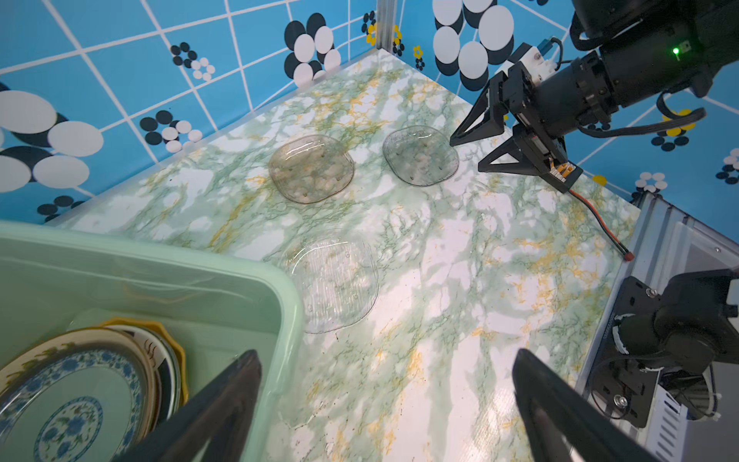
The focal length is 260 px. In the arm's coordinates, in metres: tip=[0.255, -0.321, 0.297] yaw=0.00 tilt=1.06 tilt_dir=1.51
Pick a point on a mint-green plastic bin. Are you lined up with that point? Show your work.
Mint-green plastic bin: pixel (170, 286)
Going straight down, the gripper lands at: (361, 390)
Offset right in the picture ~ -0.179 m
Offset up in the picture ~ 0.071 m
Picture right, in the arm's axes = (cos(yaw), sin(yaw)) = (cos(0.00), sin(0.00)) = (1.000, 0.000)
Picture up, in the arm's axes = (-sin(yaw), cos(yaw)) = (0.000, 1.000)
Move = offset right * picture right + offset up * picture up = -0.179 * (1.000, 0.000) + 0.071 * (0.000, 1.000) = (-0.179, 0.071) m
Target = tip + move = (0.255, -0.321) + (-0.179, 0.071) = (0.076, -0.250) m
Length of the move = sqrt((-0.179)**2 + 0.071**2) = 0.193 m
Lined up (within 0.02 m)? 0.193 >= 0.02, so no
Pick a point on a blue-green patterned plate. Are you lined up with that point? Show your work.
Blue-green patterned plate: pixel (78, 406)
Going straight down, the gripper lands at: (361, 390)
Offset right in the picture ~ -0.284 m
Offset up in the picture ~ -0.013 m
Picture right, in the arm's axes = (cos(yaw), sin(yaw)) = (cos(0.00), sin(0.00)) = (1.000, 0.000)
Picture up, in the arm's axes = (-sin(yaw), cos(yaw)) = (0.000, 1.000)
Move = offset right * picture right + offset up * picture up = -0.284 * (1.000, 0.000) + (-0.013) * (0.000, 1.000) = (-0.284, -0.013) m
Target = tip + move = (0.255, -0.321) + (-0.284, -0.013) = (-0.029, -0.334) m
Length of the move = sqrt((-0.284)**2 + (-0.013)**2) = 0.284 m
Lined up (within 0.02 m)? 0.284 >= 0.02, so no
